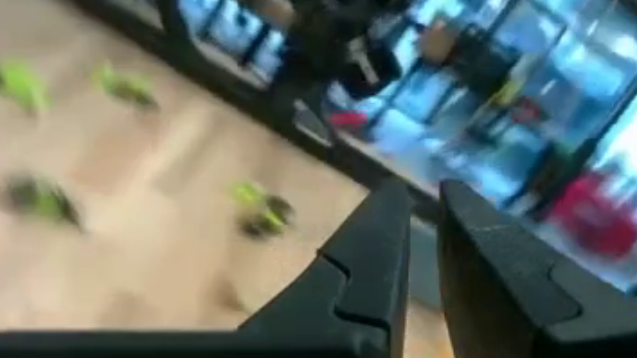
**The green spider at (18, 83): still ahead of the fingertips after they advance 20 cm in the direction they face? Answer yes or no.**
yes

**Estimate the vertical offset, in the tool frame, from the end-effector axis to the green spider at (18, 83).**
8.3 cm down

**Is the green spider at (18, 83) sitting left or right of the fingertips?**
left

